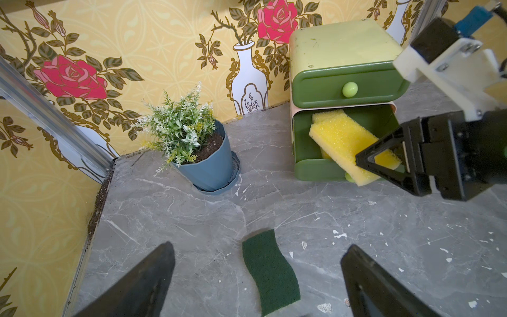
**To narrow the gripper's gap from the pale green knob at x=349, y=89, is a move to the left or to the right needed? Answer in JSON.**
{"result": "right"}

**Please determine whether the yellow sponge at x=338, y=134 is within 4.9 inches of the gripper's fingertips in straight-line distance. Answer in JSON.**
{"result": false}

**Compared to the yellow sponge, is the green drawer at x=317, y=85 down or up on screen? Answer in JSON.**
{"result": "up"}

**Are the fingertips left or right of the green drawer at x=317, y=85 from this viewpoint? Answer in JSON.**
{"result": "left"}

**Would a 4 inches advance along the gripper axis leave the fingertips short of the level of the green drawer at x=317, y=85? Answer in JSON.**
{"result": true}

